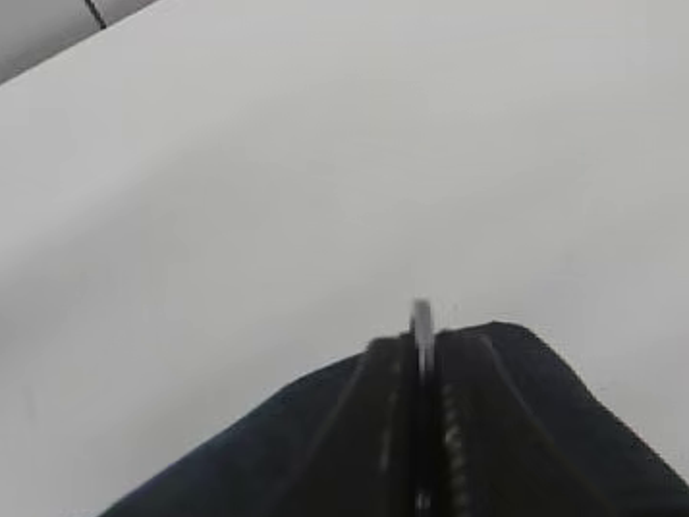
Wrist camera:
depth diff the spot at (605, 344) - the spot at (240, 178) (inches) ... -6.8
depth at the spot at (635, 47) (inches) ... 21.1
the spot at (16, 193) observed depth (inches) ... 25.7
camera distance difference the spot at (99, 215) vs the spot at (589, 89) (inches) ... 3.1
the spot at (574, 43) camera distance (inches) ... 22.0
